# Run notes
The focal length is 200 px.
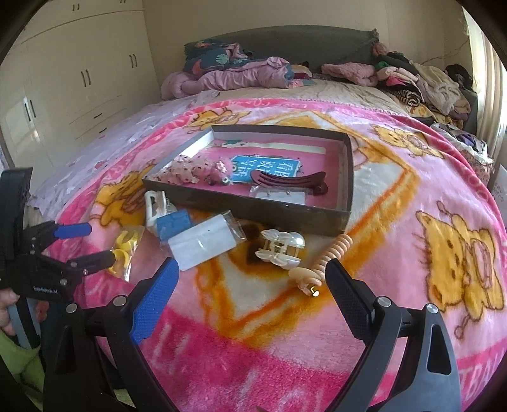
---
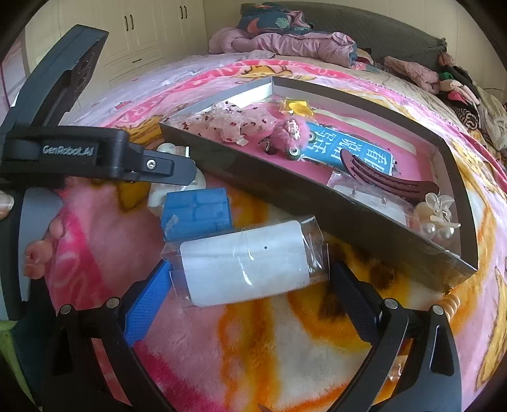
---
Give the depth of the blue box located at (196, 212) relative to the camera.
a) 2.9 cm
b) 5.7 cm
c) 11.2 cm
c
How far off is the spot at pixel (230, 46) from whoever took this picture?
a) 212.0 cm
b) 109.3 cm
b
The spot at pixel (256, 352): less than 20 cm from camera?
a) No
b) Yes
b
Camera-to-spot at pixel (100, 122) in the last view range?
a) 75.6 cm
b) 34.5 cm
b
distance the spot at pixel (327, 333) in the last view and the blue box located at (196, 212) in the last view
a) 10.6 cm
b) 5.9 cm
a
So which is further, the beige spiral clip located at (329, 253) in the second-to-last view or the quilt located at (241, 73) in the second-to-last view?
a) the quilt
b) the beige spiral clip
a
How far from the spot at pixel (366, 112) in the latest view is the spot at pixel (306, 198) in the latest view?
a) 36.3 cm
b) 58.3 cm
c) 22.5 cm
c
